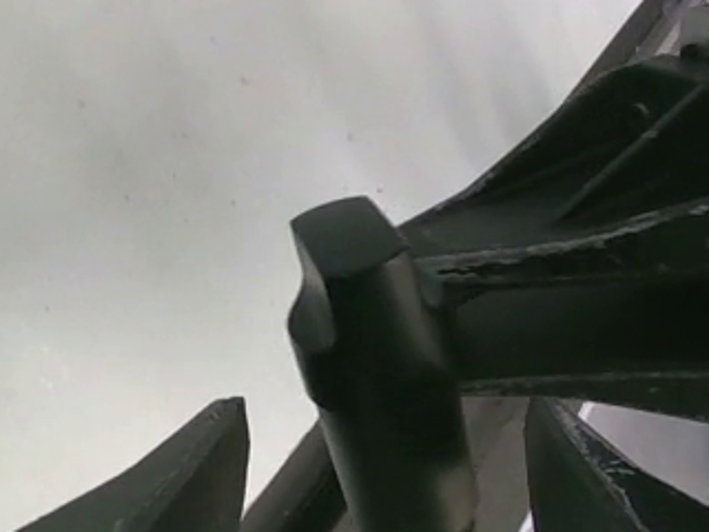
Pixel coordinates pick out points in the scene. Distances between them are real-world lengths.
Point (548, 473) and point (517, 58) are 42.6 cm apart.
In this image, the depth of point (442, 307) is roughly 16.4 cm.
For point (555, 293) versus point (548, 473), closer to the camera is point (548, 473).
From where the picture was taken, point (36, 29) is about 28.8 cm away.
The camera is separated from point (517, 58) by 51.9 cm.
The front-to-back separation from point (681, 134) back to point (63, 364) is 12.8 cm.
